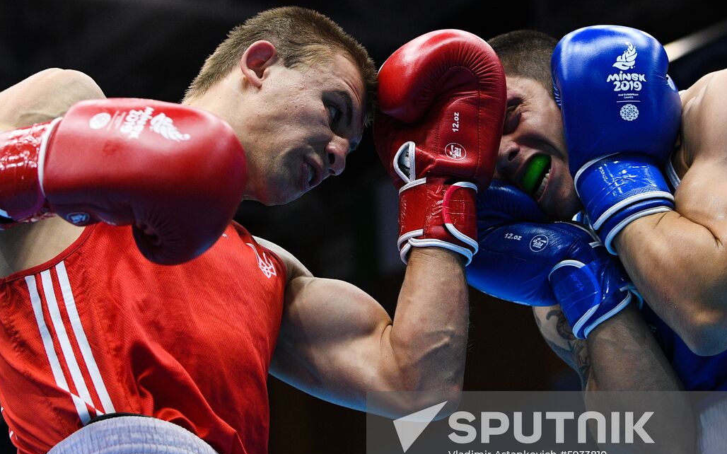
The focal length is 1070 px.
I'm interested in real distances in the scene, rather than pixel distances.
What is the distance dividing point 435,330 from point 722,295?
673mm

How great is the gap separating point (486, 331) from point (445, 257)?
109 inches

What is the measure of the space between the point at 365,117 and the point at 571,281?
0.68m

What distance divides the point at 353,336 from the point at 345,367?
9 centimetres

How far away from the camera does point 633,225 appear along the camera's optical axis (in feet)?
7.45

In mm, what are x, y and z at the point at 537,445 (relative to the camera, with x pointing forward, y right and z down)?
(5890, 950, 1194)

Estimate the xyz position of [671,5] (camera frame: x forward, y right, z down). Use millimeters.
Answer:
(7203, 2044, -1472)

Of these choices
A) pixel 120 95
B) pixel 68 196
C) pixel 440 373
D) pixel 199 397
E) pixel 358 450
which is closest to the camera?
pixel 68 196

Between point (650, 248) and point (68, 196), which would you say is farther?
point (650, 248)

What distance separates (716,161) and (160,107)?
3.80ft

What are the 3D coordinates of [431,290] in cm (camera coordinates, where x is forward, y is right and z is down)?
(253, 16, 15)

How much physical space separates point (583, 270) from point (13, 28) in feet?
24.4

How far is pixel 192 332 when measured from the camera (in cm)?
219

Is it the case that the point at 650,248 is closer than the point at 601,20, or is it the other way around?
the point at 650,248

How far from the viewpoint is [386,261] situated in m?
7.61

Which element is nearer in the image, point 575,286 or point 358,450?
point 575,286

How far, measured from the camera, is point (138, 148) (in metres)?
1.80

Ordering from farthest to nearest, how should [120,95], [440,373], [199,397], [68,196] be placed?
[120,95] > [440,373] > [199,397] > [68,196]

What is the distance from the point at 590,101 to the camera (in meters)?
2.39

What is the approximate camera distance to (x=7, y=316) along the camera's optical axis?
2112mm

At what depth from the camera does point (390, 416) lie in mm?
2651

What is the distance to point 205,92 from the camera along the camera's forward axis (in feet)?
8.96

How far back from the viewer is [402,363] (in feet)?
8.37
